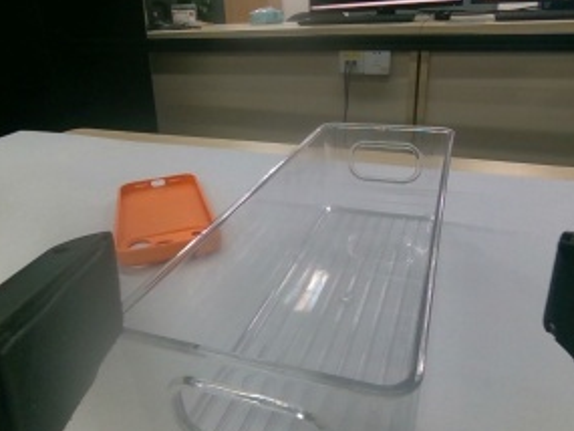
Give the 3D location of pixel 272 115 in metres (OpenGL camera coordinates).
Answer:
(-0.052, 0.372, -1.636)

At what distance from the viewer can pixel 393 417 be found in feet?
0.37

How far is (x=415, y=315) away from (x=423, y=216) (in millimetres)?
124

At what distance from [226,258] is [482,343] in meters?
0.14

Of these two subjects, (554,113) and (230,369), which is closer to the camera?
(230,369)

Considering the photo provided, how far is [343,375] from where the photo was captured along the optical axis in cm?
21.2

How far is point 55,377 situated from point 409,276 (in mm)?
243

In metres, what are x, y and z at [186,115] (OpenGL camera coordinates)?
(-0.403, 0.399, -1.755)

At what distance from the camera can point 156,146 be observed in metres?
0.56

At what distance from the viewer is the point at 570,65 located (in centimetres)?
126.9

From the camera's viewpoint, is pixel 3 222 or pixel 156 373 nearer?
pixel 156 373

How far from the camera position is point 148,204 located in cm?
39.9

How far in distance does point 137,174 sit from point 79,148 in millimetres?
152

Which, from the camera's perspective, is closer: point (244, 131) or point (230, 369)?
point (230, 369)

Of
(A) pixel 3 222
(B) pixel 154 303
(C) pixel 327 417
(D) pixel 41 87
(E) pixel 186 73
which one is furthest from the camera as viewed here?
(E) pixel 186 73

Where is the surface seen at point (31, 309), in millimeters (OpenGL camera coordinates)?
(-36, -13, -61)

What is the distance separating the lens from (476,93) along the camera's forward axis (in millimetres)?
1392

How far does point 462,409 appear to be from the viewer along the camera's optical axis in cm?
19.1

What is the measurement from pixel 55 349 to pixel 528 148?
159.4 centimetres

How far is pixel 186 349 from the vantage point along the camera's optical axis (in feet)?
0.42

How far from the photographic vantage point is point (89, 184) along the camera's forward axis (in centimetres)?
45.8

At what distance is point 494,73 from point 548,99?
182mm

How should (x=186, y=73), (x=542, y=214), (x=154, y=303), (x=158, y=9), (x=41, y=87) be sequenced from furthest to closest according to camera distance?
(x=158, y=9) > (x=186, y=73) > (x=41, y=87) > (x=542, y=214) > (x=154, y=303)
